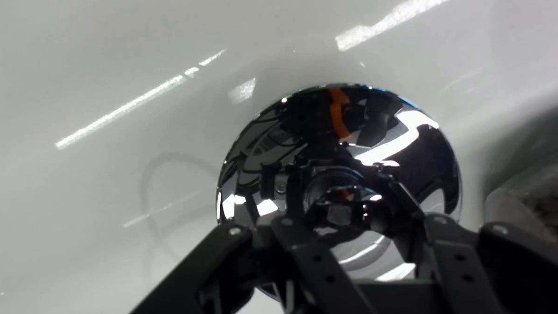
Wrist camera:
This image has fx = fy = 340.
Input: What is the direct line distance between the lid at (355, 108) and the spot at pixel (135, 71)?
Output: 0.157 metres
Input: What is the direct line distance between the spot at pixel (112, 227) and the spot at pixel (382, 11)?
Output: 0.269 metres
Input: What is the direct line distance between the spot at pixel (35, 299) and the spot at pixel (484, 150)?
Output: 0.419 metres
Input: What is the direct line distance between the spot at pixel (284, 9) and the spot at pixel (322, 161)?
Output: 0.108 metres
